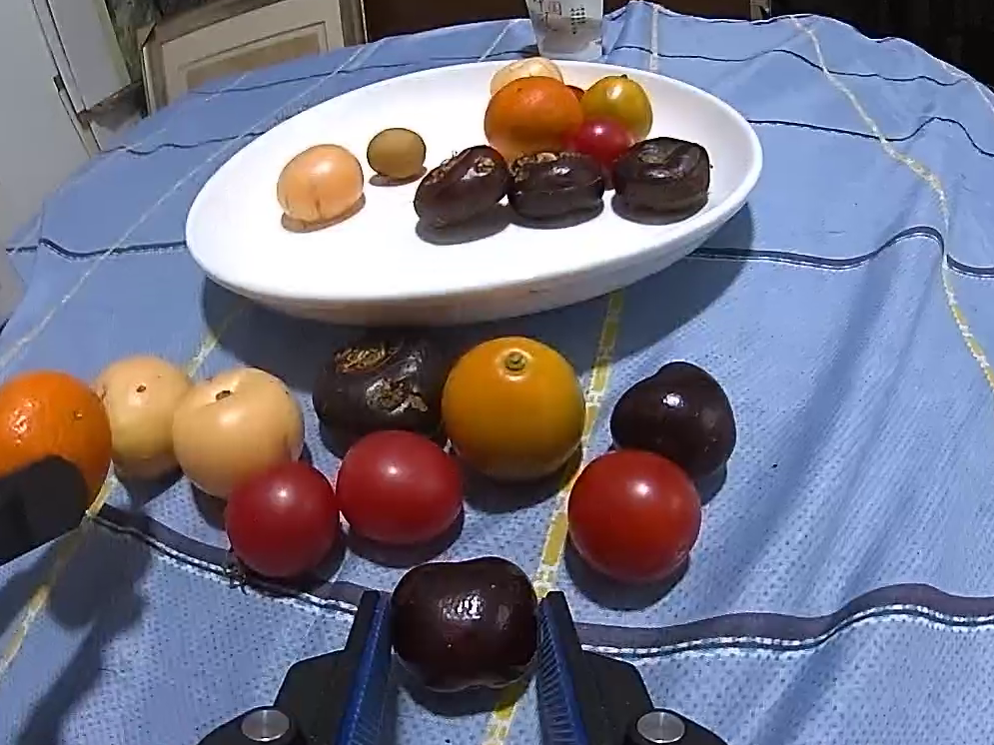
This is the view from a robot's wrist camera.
Input: Looking at the gripper camera image, is the yellow-orange tomato at (513, 399) wider than 70 millimetres?
Output: no
Input: Which way along the image's horizontal axis does the yellow-orange tomato at (513, 399) need to go to meet the pale round fruit at (142, 390)? Reply with left or right.
Output: left
Input: For the yellow-orange tomato at (513, 399) to reach the plate at (364, 269), which vertical direction in the image does it need to move?
Output: up
Input: relative to the plate at (364, 269), is the pale round fruit at (142, 390) left or right in the picture?
Output: left
Input: The yellow-orange tomato at (513, 399) doesn't move, so does the plate at (364, 269) have to travel farther from the camera or closer to the camera to get to it?
Output: closer
Input: Starting from the pale round fruit at (142, 390), which way in the image do you go to reach the plate at (364, 269): up or down?
Output: up
